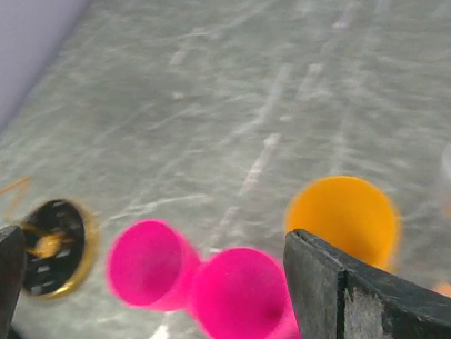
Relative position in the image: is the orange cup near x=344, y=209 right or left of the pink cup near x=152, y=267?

Right

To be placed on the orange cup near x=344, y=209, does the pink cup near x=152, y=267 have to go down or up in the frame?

Up

